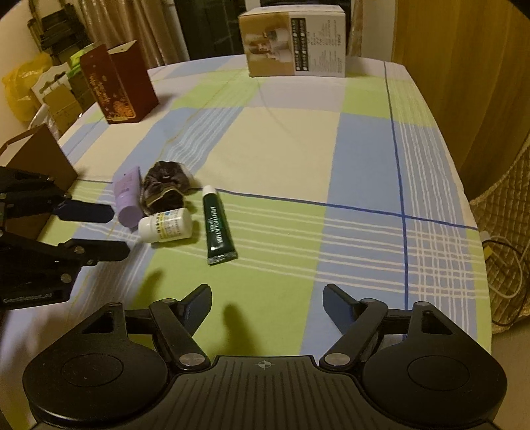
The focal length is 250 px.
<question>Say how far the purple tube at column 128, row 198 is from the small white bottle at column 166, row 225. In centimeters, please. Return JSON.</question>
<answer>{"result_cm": 6.8}</answer>
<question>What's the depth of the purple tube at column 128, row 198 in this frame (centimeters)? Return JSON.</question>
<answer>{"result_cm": 23.5}</answer>
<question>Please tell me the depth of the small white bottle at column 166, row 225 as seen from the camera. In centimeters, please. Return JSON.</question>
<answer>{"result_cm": 21.1}</answer>
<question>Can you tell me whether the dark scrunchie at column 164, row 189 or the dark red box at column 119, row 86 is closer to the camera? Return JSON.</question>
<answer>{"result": "dark scrunchie"}</answer>
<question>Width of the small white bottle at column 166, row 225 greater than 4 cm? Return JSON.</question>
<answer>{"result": false}</answer>
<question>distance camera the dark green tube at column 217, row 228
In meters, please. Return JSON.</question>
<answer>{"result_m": 0.219}</answer>
